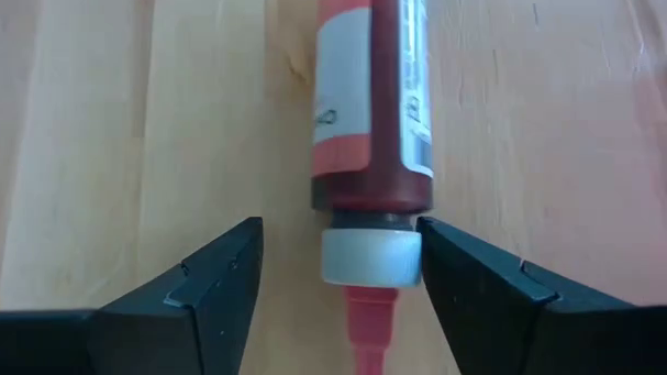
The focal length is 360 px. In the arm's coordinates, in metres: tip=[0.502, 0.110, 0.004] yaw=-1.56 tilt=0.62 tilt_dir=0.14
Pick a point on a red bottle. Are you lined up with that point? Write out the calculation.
Red bottle: pixel (373, 138)
Going straight down, the gripper lands at: (349, 238)
Offset right in the image ≈ 0.006 m
Offset up in the image ≈ 0.023 m
Image right, in the arm's axes = (cos(yaw), sin(yaw)) = (cos(-1.56), sin(-1.56)) = (0.011, -1.000)
Image up, in the arm's axes = (-sin(yaw), cos(yaw)) = (1.000, 0.011)
Move = offset right · image right + offset up · image up = 0.006 · (0.011, -1.000) + 0.023 · (1.000, 0.011) = (0.023, -0.006) m
New position = tip + move = (0.502, 0.110) + (0.023, -0.006) = (0.525, 0.104) m
Length of the move = √(0.023² + (-0.006)²) = 0.024 m
Lined up (within 0.02 m)? 0.024 ≥ 0.02, so no
